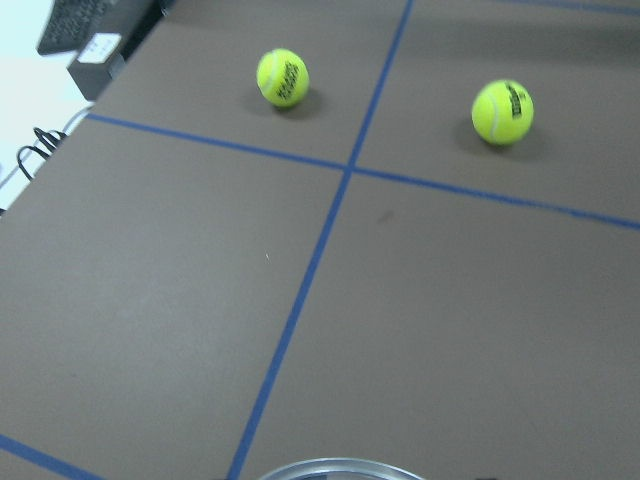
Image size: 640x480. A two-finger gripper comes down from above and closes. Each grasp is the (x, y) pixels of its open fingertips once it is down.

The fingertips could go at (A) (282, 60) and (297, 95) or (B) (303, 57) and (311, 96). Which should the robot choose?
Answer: A

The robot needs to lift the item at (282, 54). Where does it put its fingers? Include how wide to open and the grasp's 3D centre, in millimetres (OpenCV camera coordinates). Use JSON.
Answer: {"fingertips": [[253, 72], [313, 75]], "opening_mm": 81, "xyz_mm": [-49, -219, 605]}

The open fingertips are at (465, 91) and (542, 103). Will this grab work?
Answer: No

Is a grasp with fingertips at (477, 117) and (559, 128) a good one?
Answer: No

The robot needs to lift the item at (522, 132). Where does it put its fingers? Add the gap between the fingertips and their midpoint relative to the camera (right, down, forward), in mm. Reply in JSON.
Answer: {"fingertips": [[463, 109], [541, 124]], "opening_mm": 87, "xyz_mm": [208, -144, 533]}

